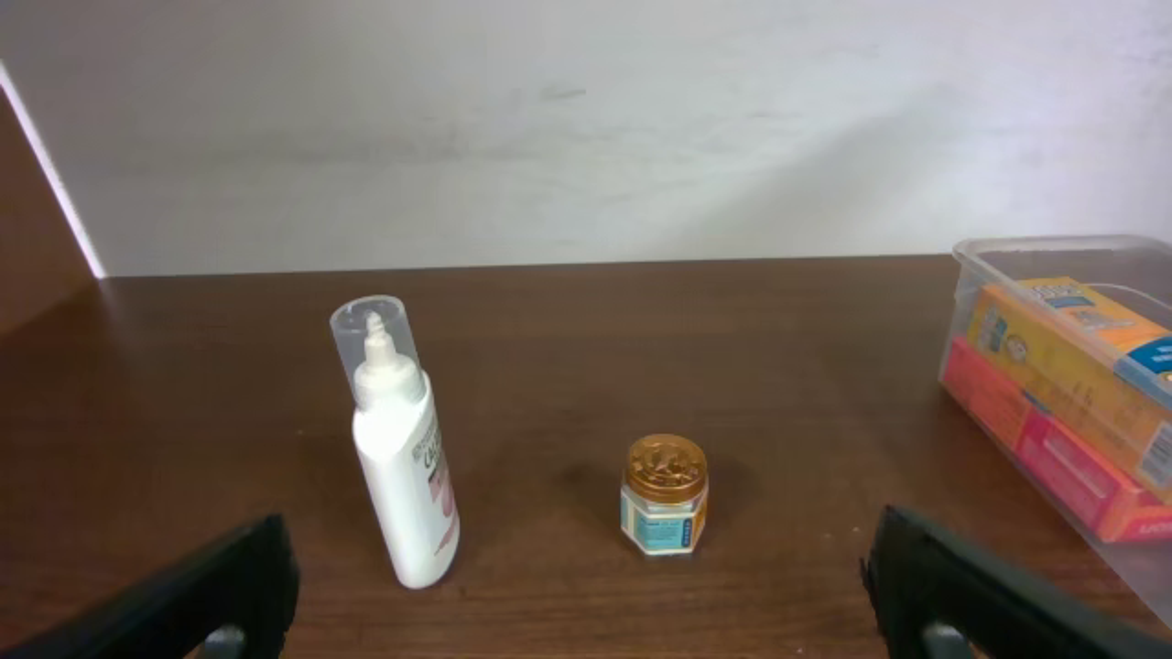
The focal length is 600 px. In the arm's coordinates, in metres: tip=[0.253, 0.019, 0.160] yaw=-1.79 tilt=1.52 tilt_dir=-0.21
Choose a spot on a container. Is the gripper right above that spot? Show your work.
Container: pixel (1055, 367)
Spot straight below the gripper: below the image
Error right in the image ≈ 0.246 m
Error up in the image ≈ 0.198 m
Image right, in the arm's axes = (cos(yaw), sin(yaw)) = (cos(-1.79), sin(-1.79)) = (-0.217, -0.976)
Image up, in the arm's axes = (-sin(yaw), cos(yaw)) = (0.976, -0.217)
Move = error right × image right + error up × image up = 0.246 × (-0.217, -0.976) + 0.198 × (0.976, -0.217) = (0.140, -0.283) m
New position = tip + move = (0.253, 0.019) + (0.140, -0.283) = (0.393, -0.264) m
Distance to move = √(0.140² + (-0.283)²) = 0.316 m
Lined up (within 0.02 m)? 0.316 ≥ 0.02, so no
